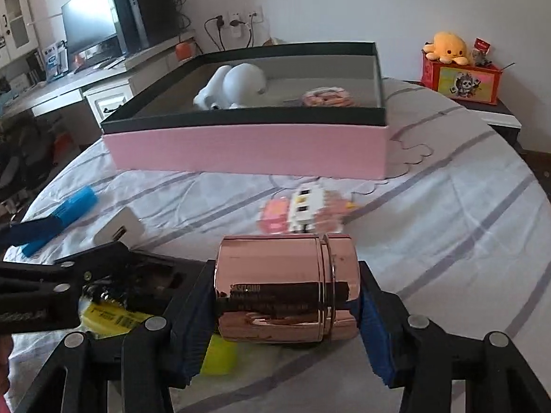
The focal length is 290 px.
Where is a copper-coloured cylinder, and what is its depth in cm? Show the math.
Pixel: (294, 287)
Edge pixels: (215, 288), (360, 288)
Apparent size = 360 - 215 = 145 px
Actual size ≈ 5.0 cm
Depth = focal length · actual size / apparent size = 290 · 5.0 / 145 = 10.0 cm
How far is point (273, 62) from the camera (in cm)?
39.5
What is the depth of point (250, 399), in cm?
10.8
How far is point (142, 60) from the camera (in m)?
0.949
